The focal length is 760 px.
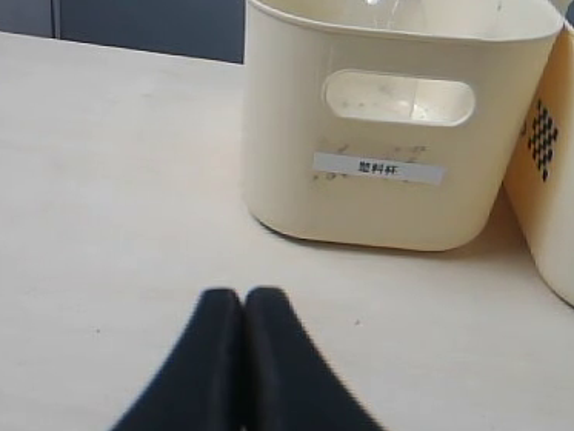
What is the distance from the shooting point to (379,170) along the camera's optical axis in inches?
17.89

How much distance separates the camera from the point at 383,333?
0.429 metres

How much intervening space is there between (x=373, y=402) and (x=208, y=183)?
0.675 ft

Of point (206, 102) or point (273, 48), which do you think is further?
point (206, 102)

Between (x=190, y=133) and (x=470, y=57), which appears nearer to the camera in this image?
(x=470, y=57)

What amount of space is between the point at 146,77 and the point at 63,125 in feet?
0.372

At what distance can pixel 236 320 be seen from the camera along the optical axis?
0.106 m

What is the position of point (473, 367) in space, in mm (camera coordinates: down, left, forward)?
(78, -96, 416)

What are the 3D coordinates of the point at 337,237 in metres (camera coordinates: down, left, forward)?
(0.014, -0.032, 0.485)

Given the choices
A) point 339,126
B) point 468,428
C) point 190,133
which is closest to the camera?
point 468,428

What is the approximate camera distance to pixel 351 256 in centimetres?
48.5

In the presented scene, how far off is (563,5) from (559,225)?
0.212 meters

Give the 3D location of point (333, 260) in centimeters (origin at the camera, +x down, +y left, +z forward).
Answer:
(2.8, -2.8, 47.9)

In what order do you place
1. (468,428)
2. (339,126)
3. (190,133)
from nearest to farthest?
(468,428), (339,126), (190,133)

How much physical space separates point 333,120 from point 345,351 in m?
0.129

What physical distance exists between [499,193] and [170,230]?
0.243 metres

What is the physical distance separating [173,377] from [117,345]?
1.035 feet

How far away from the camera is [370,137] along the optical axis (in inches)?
17.51

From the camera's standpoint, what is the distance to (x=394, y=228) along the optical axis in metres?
0.480

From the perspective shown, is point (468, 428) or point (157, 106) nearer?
point (468, 428)

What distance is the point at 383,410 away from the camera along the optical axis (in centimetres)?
38.1

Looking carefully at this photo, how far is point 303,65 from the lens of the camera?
0.421 meters

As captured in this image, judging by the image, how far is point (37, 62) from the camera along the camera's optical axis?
663 millimetres
